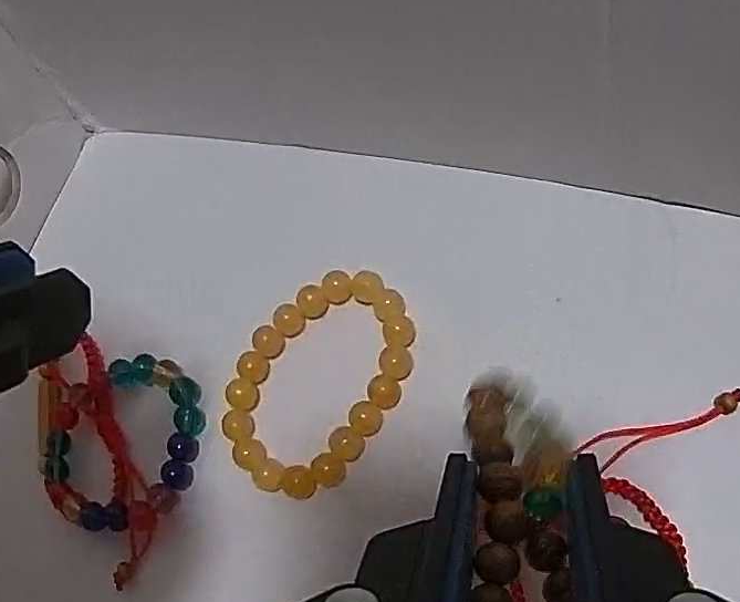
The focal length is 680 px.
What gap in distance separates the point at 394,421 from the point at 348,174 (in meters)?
0.09

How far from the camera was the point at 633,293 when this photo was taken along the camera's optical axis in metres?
0.20

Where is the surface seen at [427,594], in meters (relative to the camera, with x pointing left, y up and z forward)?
(-0.006, -0.038, 0.082)

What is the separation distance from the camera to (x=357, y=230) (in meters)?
0.23

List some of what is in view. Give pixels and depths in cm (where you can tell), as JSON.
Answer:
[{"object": "yellow bracelet", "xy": [322, 384]}, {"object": "multicoloured bracelet", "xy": [121, 443]}, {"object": "box", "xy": [464, 55], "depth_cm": 18.4}]

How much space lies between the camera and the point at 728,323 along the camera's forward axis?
0.613 feet

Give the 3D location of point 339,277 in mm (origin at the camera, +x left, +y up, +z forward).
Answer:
(10, 8, 225)

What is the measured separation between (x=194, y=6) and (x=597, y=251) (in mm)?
154

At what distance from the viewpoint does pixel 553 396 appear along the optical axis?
19.3 cm

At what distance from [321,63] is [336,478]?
12.8 centimetres

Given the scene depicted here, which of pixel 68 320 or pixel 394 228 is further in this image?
pixel 394 228

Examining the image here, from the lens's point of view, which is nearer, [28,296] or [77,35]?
[28,296]

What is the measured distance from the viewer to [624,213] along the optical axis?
8.33 inches

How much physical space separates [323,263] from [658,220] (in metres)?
0.11

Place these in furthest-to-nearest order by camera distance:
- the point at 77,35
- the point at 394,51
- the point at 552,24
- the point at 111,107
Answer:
the point at 111,107
the point at 77,35
the point at 394,51
the point at 552,24

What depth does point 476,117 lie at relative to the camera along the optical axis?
0.21m

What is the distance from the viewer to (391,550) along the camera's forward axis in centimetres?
9.6

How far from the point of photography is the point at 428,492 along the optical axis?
0.19 metres
